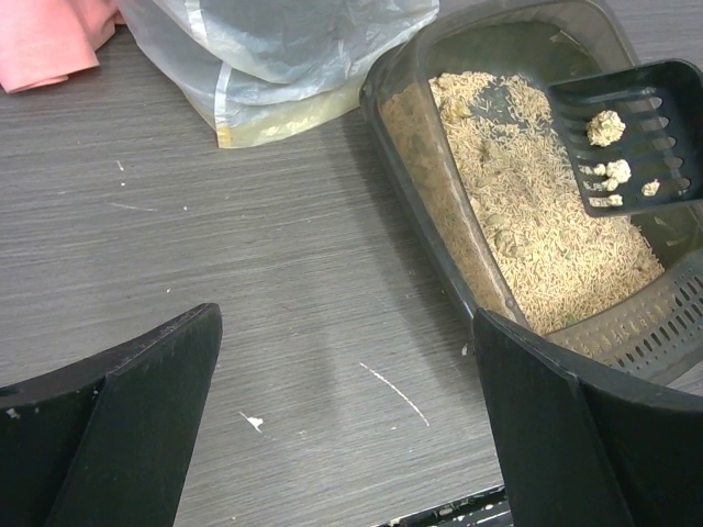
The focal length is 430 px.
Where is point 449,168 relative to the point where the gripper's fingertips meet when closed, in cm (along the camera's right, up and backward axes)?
(7.4, 8.8, -16.6)

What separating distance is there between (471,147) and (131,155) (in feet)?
1.039

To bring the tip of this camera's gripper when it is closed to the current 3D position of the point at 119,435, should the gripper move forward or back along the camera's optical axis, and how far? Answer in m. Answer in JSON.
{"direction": "back", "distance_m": 0.066}

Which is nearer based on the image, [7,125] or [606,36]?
[7,125]

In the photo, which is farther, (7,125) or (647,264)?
(647,264)

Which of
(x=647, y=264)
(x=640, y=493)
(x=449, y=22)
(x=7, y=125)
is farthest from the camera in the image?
(x=647, y=264)

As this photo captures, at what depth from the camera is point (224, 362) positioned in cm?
34.2

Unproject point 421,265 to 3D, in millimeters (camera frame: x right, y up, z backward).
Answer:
(63, 0, -396)

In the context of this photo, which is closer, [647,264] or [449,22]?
[449,22]

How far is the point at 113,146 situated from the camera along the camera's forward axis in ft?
1.208

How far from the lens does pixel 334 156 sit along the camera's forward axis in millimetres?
407

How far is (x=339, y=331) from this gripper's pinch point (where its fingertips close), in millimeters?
221

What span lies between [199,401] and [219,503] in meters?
0.240

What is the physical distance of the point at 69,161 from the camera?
1.174 feet

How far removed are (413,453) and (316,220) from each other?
216mm

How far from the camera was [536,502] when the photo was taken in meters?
0.099

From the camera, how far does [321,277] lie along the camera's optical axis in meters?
0.375

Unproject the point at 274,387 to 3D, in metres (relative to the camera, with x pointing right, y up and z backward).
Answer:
(-0.063, -0.098, -0.345)

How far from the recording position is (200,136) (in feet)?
1.266

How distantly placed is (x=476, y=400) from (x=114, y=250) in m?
0.330

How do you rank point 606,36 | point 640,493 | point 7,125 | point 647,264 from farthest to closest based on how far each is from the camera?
point 647,264
point 606,36
point 7,125
point 640,493

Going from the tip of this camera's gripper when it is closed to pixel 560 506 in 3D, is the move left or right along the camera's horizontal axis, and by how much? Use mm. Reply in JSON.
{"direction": "right", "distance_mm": 45}

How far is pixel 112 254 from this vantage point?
34.6cm

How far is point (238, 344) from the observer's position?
1.141 ft

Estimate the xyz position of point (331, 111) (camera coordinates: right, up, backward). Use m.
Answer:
(-0.020, 0.149, -0.413)

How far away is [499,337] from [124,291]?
1.027 feet

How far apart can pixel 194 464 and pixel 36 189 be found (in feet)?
0.840
